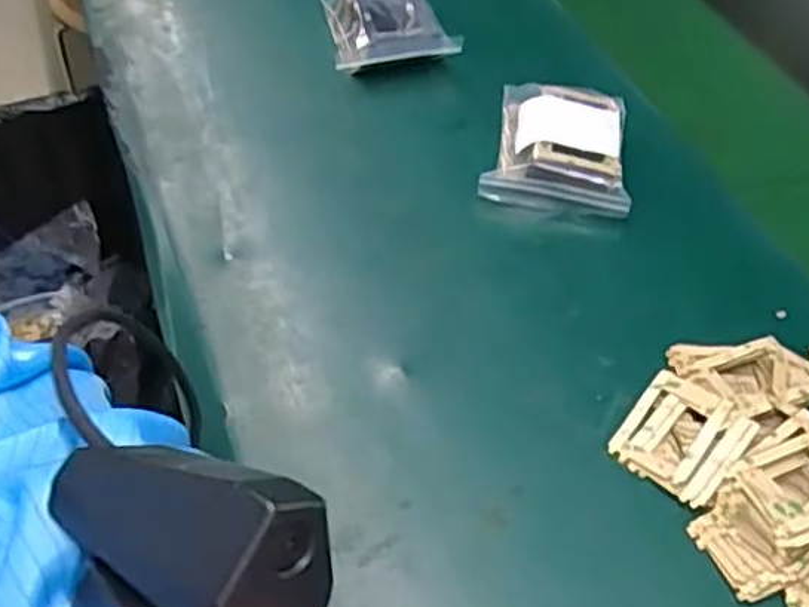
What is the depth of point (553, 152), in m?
0.526
